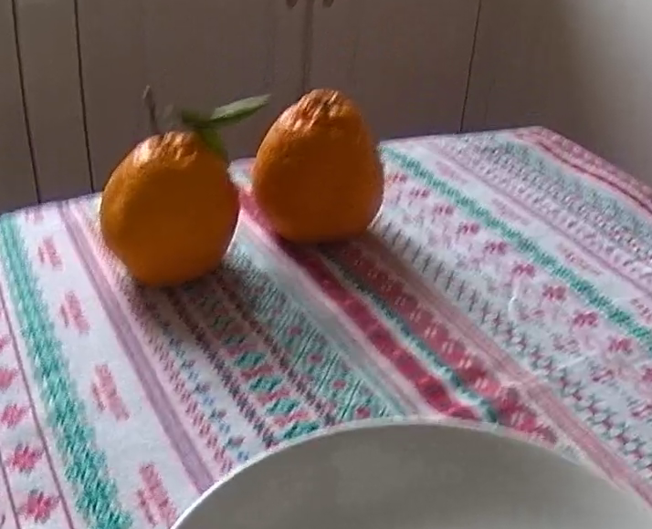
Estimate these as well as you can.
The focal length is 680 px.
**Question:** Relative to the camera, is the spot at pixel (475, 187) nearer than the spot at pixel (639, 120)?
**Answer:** yes

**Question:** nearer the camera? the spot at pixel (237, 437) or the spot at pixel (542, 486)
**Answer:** spot at pixel (542, 486)

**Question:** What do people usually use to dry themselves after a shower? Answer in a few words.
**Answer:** A towel

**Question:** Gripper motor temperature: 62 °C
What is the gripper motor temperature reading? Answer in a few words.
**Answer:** 62 °C

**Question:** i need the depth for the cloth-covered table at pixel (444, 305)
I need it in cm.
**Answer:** 37.6

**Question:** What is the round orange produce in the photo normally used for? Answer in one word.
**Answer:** Eating

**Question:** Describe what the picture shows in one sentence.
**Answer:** Two orange citrus fruits, one with a stem and green leaf, sit on a table covered with a colorful patterned cloth, with part of a white rounded object in the foreground.

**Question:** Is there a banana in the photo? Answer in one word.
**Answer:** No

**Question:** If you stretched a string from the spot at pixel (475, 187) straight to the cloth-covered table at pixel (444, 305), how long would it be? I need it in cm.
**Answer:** 17.6

